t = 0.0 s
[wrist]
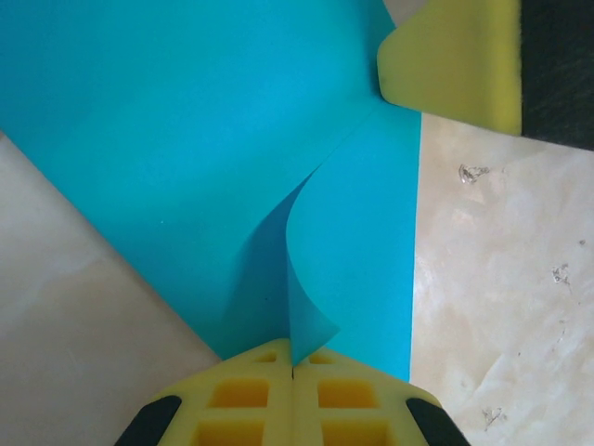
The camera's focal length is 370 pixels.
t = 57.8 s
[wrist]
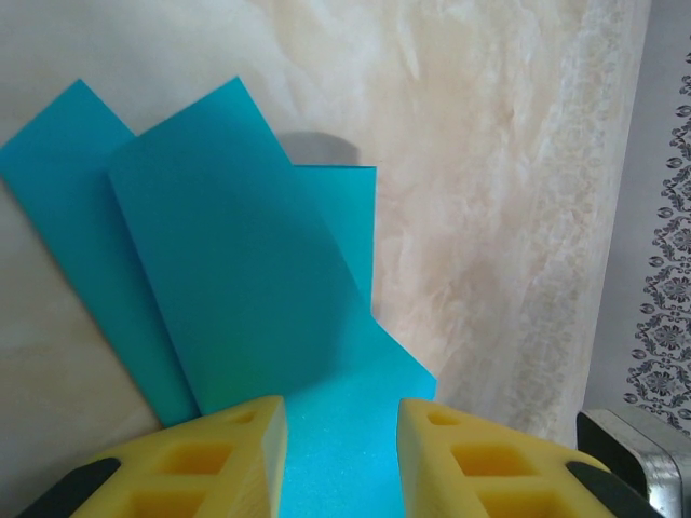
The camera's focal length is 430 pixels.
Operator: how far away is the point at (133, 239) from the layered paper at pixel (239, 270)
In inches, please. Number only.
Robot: 0.8
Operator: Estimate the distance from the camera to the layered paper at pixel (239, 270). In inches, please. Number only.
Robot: 3.2
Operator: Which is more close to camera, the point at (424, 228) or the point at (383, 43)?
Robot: point at (383, 43)
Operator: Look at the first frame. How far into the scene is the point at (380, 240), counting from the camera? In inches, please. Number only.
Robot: 4.0
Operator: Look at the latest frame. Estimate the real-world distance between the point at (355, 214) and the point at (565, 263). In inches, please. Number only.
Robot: 10.8
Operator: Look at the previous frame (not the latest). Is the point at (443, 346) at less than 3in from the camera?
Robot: nope
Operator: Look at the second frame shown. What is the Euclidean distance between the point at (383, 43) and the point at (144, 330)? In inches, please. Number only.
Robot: 3.6
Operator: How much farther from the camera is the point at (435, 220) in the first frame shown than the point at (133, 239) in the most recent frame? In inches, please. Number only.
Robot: 1.7
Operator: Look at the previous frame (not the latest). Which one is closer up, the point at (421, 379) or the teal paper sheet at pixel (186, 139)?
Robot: teal paper sheet at pixel (186, 139)
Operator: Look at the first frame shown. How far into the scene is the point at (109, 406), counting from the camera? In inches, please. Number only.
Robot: 3.2
